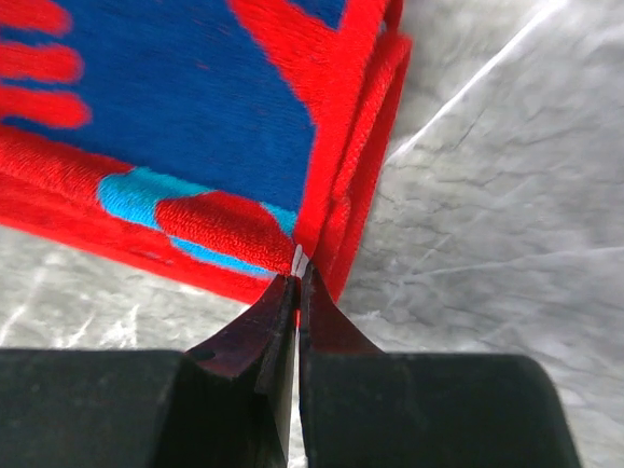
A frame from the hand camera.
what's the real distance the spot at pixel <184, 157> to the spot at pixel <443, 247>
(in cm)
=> 9.4
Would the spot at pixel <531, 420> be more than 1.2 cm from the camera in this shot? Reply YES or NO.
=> YES.
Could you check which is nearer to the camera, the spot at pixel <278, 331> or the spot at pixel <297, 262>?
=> spot at pixel <278, 331>
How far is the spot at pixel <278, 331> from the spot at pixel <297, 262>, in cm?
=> 5.3
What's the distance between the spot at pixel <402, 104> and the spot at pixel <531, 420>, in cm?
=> 11.3
